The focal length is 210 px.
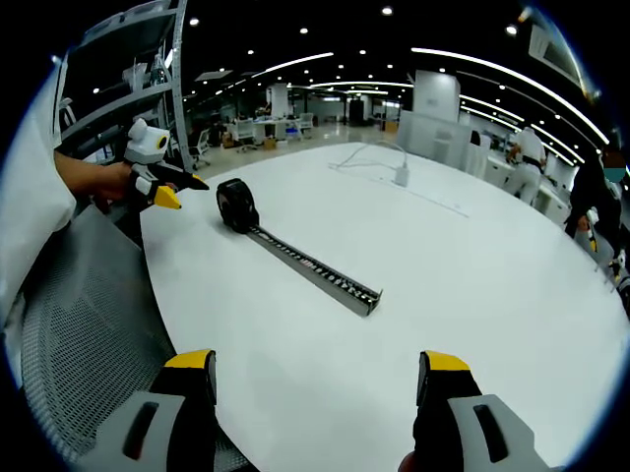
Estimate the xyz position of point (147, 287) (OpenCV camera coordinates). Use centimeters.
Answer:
(-28.4, 6.2, 26.0)

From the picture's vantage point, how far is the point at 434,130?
2.864 ft

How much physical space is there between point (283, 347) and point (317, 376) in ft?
0.140

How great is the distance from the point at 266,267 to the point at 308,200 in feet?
0.641

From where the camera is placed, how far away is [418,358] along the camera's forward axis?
0.538 feet

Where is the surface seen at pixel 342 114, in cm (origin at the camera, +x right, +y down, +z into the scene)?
(69.4, -374.1, 483.3)

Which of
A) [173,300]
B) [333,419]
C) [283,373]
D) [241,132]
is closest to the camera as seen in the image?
[333,419]

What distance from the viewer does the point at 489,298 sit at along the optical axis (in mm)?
208

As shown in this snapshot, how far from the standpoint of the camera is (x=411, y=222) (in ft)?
1.128

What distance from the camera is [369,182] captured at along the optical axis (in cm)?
48.3

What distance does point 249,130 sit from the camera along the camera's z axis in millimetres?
3910

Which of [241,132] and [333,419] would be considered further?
[241,132]

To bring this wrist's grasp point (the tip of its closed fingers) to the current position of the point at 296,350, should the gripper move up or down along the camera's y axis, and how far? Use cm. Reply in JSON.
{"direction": "down", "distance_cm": 3.1}

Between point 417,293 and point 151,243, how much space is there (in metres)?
0.490

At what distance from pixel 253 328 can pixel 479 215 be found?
51.3 centimetres

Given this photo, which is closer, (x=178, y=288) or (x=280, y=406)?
(x=280, y=406)

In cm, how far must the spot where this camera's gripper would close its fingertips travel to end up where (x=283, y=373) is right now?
6.6

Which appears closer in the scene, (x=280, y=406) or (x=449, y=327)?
(x=280, y=406)

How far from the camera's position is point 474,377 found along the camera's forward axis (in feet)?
0.442

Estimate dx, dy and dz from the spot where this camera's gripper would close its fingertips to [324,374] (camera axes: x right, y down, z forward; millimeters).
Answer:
(3, 46, 34)

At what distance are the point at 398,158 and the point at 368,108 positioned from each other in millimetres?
5223

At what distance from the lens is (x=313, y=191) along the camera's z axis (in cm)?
44.0

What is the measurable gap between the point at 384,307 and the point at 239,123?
16.241 ft

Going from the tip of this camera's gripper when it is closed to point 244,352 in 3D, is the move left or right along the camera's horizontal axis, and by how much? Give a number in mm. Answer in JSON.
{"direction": "left", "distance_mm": 73}

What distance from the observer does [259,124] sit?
148.88 inches

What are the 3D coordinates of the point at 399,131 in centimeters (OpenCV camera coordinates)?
(48.4, -70.2, 101.4)

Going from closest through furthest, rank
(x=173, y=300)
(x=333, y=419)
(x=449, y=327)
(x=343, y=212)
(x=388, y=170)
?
(x=333, y=419) → (x=449, y=327) → (x=173, y=300) → (x=343, y=212) → (x=388, y=170)
